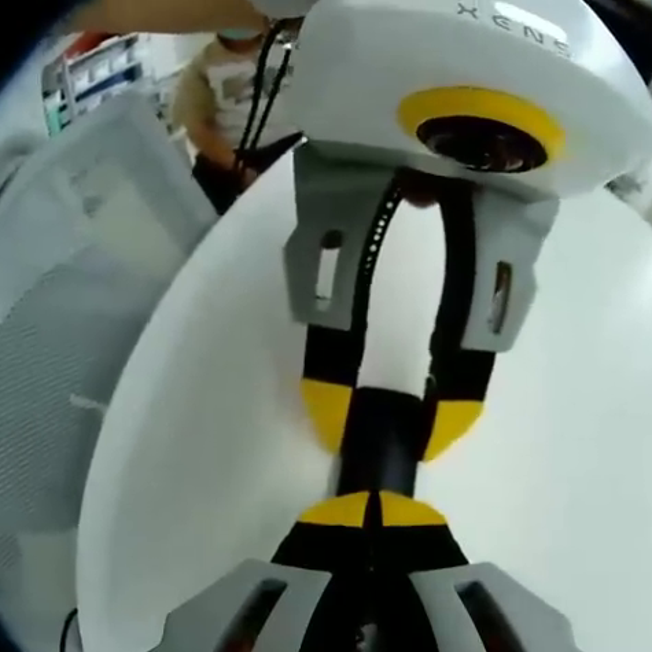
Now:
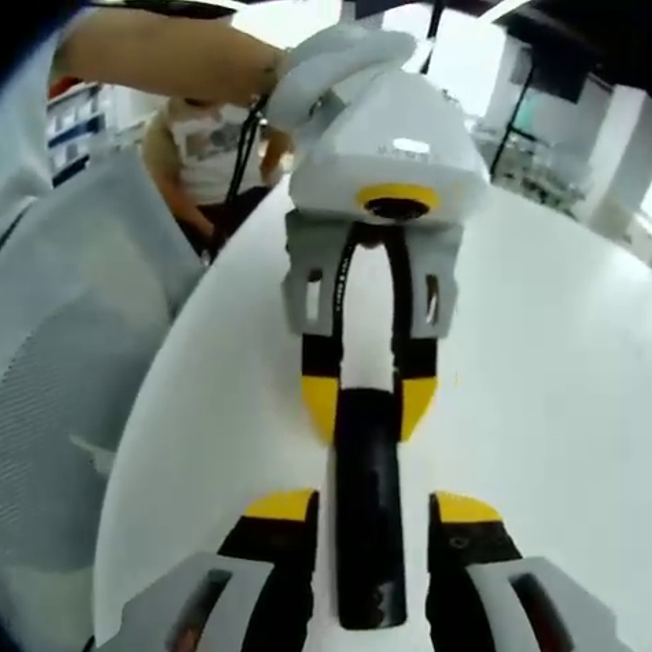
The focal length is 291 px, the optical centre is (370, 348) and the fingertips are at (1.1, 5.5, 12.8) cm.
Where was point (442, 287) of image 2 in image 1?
[516, 282]
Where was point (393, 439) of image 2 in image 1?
[414, 457]
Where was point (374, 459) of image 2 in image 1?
[386, 469]
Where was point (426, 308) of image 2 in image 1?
[489, 307]
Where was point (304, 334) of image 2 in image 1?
[310, 324]
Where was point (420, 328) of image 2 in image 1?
[476, 335]
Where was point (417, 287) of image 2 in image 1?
[482, 277]
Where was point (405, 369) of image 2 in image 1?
[444, 386]
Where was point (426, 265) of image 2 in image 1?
[499, 247]
